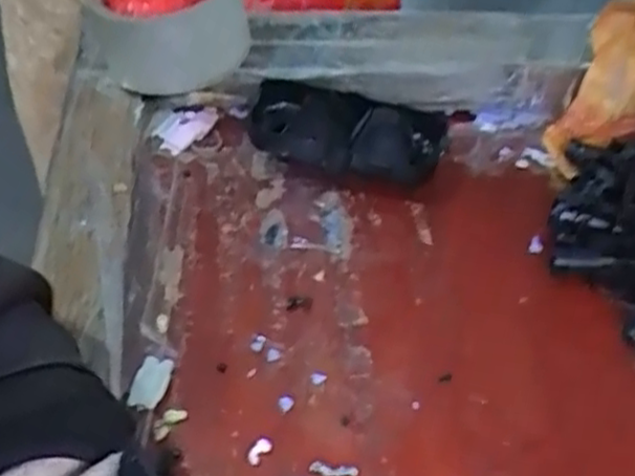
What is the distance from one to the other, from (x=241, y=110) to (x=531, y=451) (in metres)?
0.259

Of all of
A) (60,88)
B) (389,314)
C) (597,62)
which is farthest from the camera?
(60,88)

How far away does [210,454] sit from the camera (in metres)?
0.320

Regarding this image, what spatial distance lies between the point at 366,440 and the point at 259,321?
0.252 feet

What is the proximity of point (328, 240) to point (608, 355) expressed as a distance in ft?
0.493

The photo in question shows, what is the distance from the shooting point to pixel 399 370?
356mm

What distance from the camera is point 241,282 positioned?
38.4cm

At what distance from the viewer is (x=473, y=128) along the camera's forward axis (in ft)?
1.622

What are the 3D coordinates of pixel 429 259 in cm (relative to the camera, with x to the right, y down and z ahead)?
(5.8, 1.1, 40.4)

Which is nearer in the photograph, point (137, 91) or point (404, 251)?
point (404, 251)

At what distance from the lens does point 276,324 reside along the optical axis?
365 mm

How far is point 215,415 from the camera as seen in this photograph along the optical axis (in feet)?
1.084

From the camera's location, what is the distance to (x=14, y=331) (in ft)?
0.838

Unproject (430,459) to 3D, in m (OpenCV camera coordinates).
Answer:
(0.047, 0.093, 0.324)

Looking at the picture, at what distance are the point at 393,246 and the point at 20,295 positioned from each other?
7.80 inches

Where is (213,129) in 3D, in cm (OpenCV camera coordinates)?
(-6.3, -6.6, 47.0)

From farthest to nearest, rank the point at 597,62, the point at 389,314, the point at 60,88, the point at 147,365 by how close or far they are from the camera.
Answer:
the point at 60,88, the point at 597,62, the point at 389,314, the point at 147,365

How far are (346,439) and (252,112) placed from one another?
206 millimetres

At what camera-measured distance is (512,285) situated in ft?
1.275

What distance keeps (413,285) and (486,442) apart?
8.9 cm

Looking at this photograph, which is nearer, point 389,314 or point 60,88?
point 389,314

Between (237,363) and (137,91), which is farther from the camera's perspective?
(137,91)

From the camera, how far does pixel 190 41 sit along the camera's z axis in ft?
1.545
